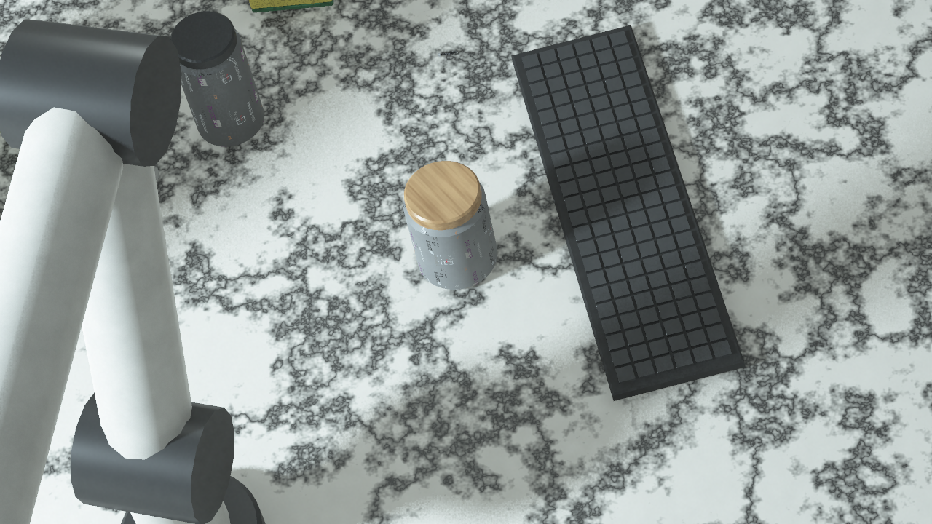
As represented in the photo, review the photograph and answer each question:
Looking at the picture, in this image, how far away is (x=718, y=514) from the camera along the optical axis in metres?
2.392

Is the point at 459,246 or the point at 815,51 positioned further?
the point at 815,51

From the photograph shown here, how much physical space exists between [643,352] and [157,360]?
1.714ft

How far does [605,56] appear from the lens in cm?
268.8

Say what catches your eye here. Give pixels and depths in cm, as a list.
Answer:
- keyboard [626,215]: 257.6 cm

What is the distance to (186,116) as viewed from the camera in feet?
8.986

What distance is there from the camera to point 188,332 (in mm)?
2584

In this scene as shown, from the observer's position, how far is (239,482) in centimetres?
244.2

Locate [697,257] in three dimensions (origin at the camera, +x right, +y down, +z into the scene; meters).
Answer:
(0.227, -0.004, 2.533)

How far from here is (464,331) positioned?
254.2 cm

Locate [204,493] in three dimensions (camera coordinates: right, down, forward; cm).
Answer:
(-23.0, 20.4, 227.2)

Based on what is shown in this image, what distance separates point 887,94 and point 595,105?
0.298 metres

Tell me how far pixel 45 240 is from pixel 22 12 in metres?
0.941

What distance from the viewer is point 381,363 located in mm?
2533

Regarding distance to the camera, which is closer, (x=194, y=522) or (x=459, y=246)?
(x=194, y=522)

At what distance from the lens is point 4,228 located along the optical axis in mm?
1980

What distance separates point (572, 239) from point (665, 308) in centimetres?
12.8

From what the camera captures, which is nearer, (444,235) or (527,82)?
(444,235)
